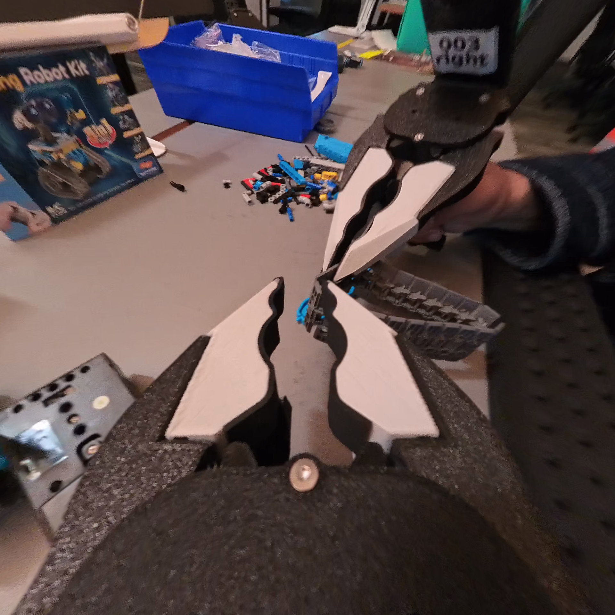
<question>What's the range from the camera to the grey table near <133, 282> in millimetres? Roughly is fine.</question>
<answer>242</answer>
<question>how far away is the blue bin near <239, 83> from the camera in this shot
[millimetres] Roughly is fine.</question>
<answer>398</answer>
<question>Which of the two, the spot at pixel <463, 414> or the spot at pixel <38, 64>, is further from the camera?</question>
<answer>spot at pixel <38, 64></answer>
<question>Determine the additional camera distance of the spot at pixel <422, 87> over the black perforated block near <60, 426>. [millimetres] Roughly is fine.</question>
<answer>47</answer>
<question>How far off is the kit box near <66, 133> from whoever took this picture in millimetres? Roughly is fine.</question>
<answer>264</answer>
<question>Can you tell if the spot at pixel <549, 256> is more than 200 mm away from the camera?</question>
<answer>yes</answer>
